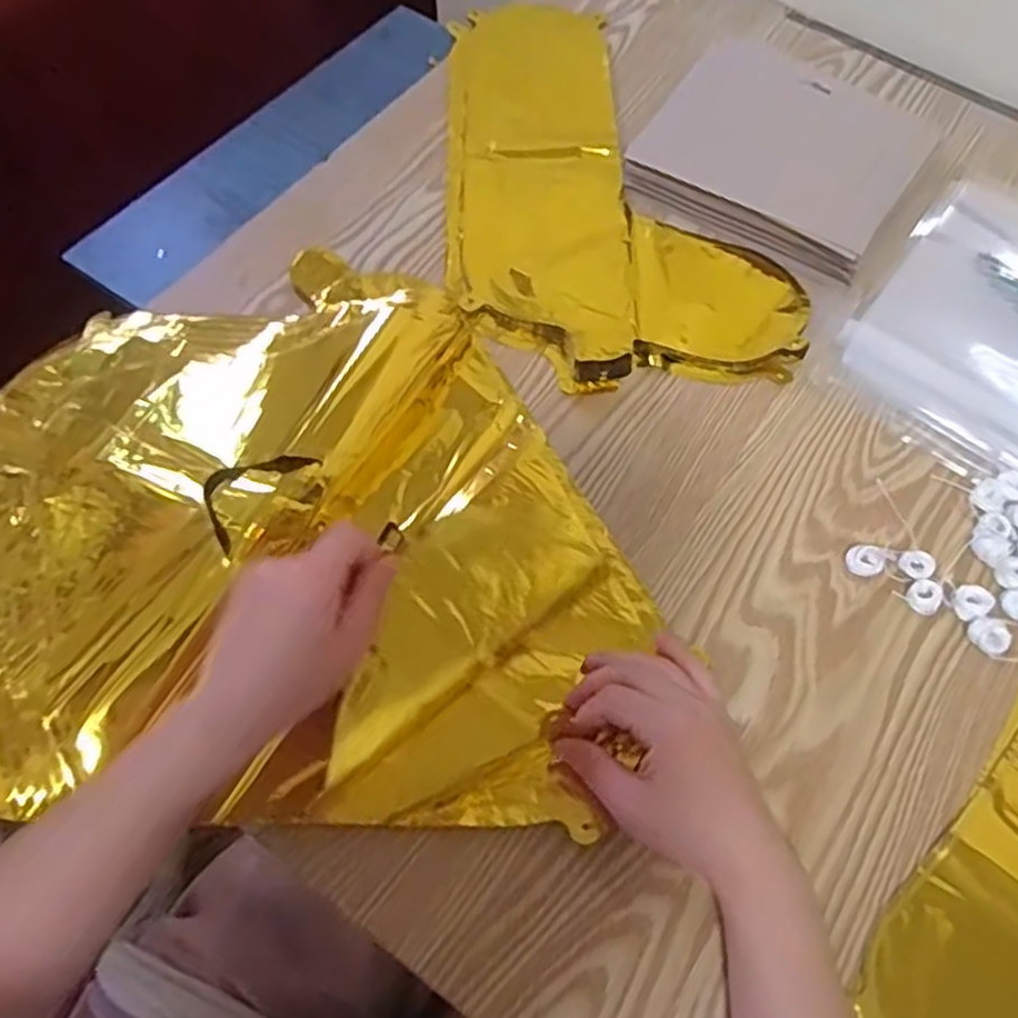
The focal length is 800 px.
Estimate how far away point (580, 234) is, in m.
0.61
